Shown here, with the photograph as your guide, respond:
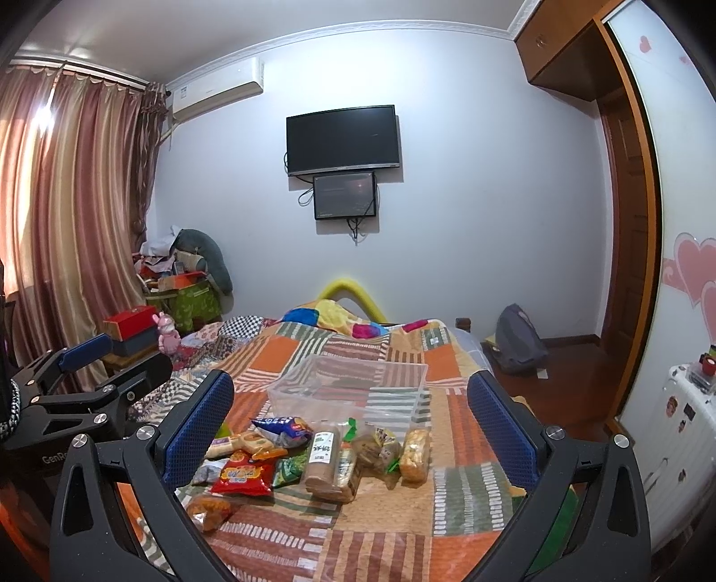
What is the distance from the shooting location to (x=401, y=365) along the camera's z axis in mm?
510

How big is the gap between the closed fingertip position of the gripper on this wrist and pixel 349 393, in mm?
448

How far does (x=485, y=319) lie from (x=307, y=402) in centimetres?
167.2

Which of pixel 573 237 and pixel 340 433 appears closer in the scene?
pixel 340 433

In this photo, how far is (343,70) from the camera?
144.9 cm

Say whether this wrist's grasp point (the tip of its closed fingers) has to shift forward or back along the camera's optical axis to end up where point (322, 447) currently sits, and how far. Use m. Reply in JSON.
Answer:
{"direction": "forward", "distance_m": 0.183}

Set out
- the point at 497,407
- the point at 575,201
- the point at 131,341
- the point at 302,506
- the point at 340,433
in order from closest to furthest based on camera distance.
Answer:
1. the point at 497,407
2. the point at 302,506
3. the point at 340,433
4. the point at 131,341
5. the point at 575,201

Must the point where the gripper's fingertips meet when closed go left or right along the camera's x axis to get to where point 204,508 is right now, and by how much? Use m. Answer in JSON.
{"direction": "left", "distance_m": 0.183}

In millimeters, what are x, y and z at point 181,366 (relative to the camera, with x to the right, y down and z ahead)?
(-729, 298, 1017)

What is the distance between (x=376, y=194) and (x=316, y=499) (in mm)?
1612

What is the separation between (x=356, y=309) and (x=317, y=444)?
1.557 metres

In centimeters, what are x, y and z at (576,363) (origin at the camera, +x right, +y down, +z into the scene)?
(160.9, 46.9, 143.9)

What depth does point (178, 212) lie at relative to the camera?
6.203 ft

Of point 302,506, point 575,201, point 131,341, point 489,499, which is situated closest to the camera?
point 489,499

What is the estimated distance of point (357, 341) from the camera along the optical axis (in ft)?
2.922

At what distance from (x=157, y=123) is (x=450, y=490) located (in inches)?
112.73

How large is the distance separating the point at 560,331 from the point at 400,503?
2100 millimetres

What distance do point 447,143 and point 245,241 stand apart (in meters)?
1.539

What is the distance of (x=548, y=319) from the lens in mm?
1673

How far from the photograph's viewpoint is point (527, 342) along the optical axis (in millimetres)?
1432

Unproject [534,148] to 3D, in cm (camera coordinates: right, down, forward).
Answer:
(127.3, -102.5, 138.3)

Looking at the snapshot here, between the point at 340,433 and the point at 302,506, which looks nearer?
the point at 302,506

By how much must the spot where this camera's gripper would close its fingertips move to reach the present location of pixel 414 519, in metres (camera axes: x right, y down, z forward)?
(0.073, 0.219, 0.107)

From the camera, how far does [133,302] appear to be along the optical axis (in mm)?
1546

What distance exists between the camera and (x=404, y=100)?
4.788 feet

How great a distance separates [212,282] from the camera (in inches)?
72.75

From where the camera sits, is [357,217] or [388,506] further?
[357,217]
